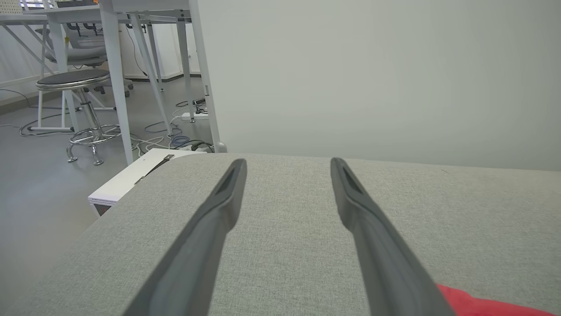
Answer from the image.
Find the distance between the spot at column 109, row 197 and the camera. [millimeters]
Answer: about 672 millimeters
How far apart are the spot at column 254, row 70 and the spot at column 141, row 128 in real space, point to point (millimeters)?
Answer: about 1357 millimeters
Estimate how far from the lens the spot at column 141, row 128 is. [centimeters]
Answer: about 159.1 centimeters
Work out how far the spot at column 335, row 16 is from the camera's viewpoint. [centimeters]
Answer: about 53.4 centimeters
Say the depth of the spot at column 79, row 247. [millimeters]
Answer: about 296 millimeters
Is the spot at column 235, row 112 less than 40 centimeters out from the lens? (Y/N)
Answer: N
